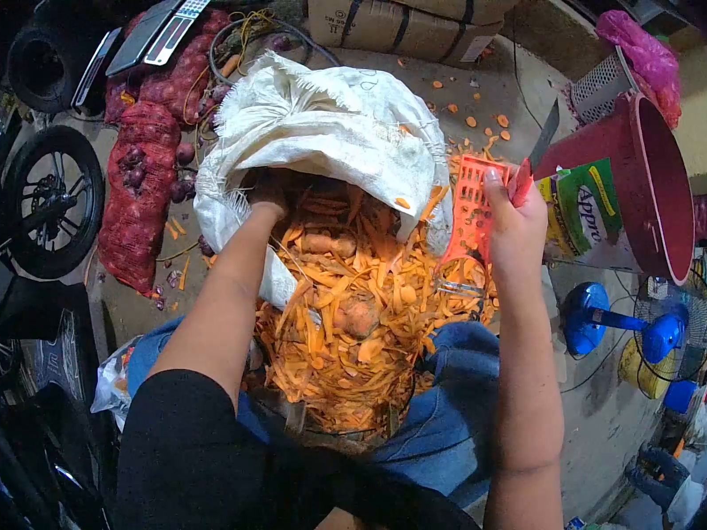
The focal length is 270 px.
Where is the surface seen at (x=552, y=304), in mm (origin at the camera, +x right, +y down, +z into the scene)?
(722, 140, 787)

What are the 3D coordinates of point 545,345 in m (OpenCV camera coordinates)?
(0.169, 0.070, 0.188)

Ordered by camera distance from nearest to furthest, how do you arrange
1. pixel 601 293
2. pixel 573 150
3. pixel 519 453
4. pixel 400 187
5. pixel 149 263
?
pixel 519 453
pixel 400 187
pixel 573 150
pixel 149 263
pixel 601 293

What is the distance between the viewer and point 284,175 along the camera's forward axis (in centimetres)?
60.2

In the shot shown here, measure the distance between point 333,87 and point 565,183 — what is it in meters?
0.553

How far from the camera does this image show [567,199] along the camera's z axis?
1.584ft

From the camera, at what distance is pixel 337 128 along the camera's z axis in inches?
14.38

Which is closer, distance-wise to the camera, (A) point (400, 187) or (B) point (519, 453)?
(B) point (519, 453)

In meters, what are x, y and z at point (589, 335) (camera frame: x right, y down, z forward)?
(0.990, 0.292, 0.793)

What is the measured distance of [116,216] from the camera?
577 mm

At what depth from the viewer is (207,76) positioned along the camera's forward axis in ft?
2.170

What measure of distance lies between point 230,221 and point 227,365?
34.3cm

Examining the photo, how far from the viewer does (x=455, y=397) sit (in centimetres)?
33.9

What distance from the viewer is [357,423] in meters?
0.734

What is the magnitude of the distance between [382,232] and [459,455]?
1.432 ft

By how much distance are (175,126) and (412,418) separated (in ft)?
3.113

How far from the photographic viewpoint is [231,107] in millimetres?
420

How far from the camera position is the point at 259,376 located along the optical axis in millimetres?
734

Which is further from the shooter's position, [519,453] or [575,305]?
[575,305]

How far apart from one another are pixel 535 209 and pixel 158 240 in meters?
0.910

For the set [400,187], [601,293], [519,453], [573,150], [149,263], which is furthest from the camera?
[601,293]

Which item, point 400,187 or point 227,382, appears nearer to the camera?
point 227,382

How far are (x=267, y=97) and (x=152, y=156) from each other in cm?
45.4
